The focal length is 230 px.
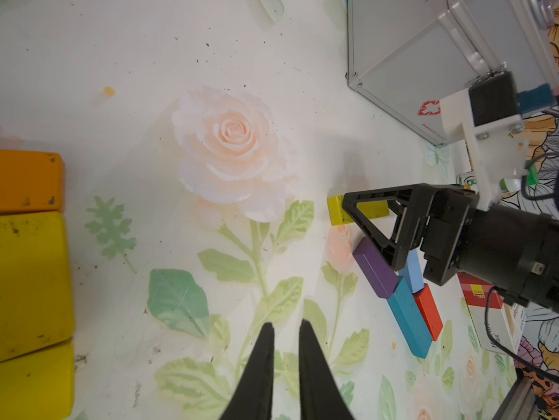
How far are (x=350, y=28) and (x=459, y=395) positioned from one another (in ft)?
1.674

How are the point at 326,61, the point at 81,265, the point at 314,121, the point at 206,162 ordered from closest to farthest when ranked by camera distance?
the point at 81,265 → the point at 206,162 → the point at 314,121 → the point at 326,61

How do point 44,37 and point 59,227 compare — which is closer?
point 59,227

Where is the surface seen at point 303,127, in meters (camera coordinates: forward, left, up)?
(0.250, -0.026, 0.083)

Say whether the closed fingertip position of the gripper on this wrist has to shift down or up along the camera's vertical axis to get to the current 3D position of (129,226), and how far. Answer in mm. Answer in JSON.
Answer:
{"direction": "up", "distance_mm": 38}

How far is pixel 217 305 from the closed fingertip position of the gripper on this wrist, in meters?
0.093

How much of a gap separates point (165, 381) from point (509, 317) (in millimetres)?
490

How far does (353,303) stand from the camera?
247 mm

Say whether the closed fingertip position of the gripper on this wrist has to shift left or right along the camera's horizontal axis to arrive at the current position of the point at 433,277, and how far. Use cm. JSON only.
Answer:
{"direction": "right", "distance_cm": 11.9}

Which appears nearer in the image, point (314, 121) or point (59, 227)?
point (59, 227)

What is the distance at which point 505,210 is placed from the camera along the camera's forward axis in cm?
17.5

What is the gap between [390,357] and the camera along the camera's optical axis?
26.5 centimetres

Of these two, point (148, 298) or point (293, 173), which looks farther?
point (293, 173)

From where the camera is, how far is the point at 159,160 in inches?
6.63

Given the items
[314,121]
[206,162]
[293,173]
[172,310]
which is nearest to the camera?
[172,310]

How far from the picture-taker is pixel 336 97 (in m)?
0.290

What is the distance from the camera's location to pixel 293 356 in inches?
7.85

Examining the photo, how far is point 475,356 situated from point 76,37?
1.958ft

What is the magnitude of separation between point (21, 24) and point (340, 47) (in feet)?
1.015

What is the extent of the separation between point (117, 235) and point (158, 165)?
5.0 centimetres

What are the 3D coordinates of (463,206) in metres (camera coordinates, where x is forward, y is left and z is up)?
(0.167, -0.136, 0.002)

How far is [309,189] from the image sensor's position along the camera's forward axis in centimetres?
23.9

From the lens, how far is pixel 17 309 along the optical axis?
0.113 metres

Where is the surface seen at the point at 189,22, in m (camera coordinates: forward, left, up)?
(0.199, 0.075, 0.149)

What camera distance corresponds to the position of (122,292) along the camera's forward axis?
5.75 inches

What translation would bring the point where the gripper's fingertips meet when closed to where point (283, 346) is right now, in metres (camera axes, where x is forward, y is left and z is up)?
(0.100, 0.000, -0.057)

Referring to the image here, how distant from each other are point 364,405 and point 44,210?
0.292m
